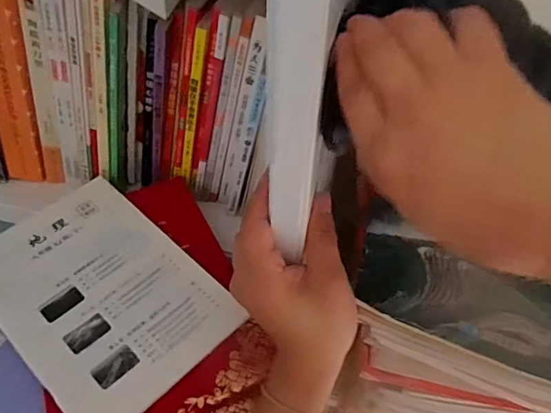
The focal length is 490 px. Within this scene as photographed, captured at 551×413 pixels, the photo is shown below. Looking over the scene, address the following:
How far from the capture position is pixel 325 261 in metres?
0.303

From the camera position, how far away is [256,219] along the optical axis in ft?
0.980

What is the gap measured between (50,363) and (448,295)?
11.69 inches

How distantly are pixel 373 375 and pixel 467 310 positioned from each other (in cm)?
8.3

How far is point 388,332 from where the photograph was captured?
1.108ft

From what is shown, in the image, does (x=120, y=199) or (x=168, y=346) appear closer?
(x=168, y=346)

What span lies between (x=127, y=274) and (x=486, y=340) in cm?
27.9

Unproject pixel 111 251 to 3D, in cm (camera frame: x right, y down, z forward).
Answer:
(-14.1, 3.9, 42.1)

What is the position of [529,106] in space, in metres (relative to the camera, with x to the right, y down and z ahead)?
(0.098, -0.039, 0.195)

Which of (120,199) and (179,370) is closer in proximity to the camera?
(179,370)

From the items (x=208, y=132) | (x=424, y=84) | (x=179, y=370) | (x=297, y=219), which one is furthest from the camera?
(x=208, y=132)

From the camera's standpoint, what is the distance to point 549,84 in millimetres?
210

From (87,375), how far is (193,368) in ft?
0.249

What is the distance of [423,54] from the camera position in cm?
20.9

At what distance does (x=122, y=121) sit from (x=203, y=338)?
215 millimetres

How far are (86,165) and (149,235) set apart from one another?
0.119 meters

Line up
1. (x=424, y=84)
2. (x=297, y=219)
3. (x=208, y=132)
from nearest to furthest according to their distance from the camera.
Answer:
(x=424, y=84) < (x=297, y=219) < (x=208, y=132)

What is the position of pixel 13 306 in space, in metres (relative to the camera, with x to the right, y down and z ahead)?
(-0.206, 0.079, 0.381)

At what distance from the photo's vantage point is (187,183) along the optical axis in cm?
49.4

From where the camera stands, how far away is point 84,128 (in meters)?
0.456

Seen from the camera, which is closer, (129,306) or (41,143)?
(129,306)

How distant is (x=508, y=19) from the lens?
21.5 centimetres

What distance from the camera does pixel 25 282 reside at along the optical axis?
0.395 m
